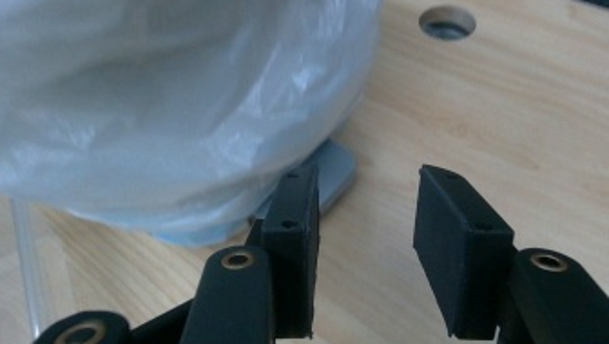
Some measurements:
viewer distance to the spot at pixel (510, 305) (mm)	69
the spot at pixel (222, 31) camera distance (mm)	132
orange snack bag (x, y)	Orange snack bag not visible.
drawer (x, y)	Not found.
